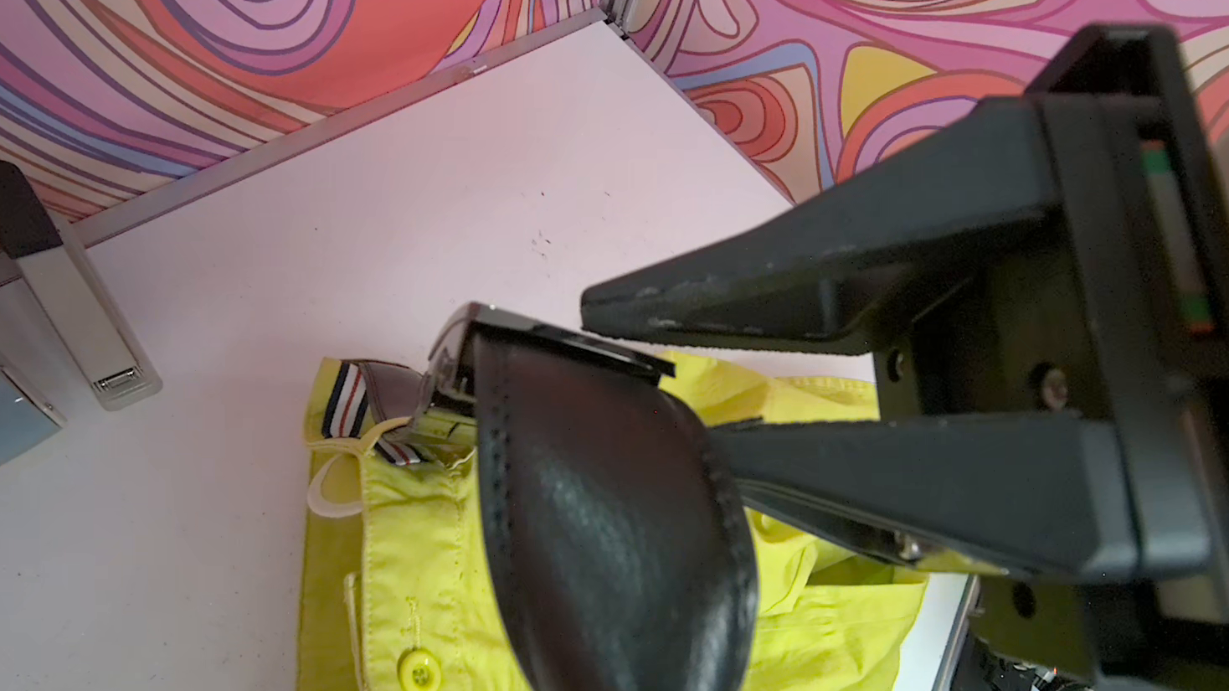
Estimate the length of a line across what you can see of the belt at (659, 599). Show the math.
Real span: about 3.5 cm
Edge pixels: (500, 614), (759, 590)
Span in the image = sqrt((759 - 500)^2 + (614 - 590)^2) = 260 px
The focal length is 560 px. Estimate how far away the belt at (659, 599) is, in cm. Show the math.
Distance from the camera = focal length * real span / span in the image = 560 * 3.5 / 260 = 7.5 cm
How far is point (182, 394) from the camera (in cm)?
38.5
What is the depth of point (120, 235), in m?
0.414
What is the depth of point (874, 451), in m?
0.087
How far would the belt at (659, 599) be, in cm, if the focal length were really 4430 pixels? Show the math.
Distance from the camera = focal length * real span / span in the image = 4430 * 3.5 / 260 = 59.6 cm
